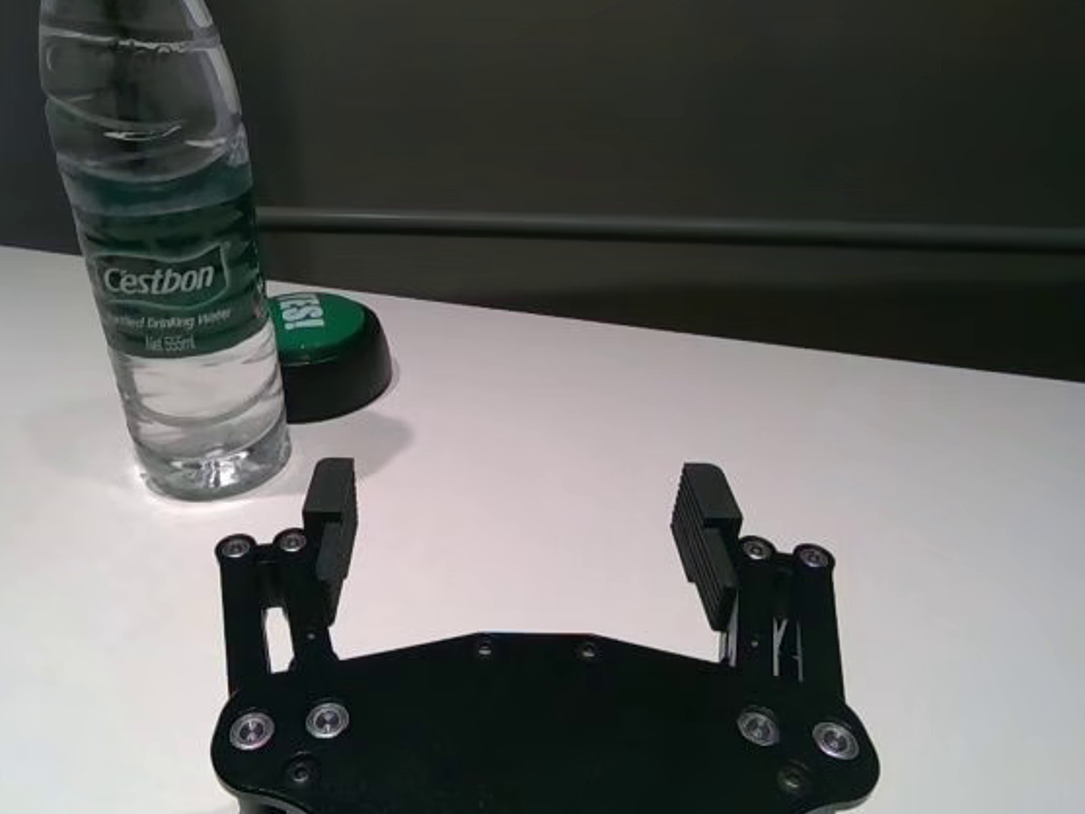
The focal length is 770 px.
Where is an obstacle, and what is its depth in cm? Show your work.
Pixel: (166, 226)
Opposite edges: (74, 219), (251, 183)
Size in the image = √((251 - 74)² + (219 - 183)²) = 181 px
Real size ≈ 5.9 cm
Depth = focal length · real size / size in the image = 770 · 5.9 / 181 = 25.1 cm
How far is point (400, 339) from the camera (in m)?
0.436
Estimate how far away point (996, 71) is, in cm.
75.9
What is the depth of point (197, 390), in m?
0.284
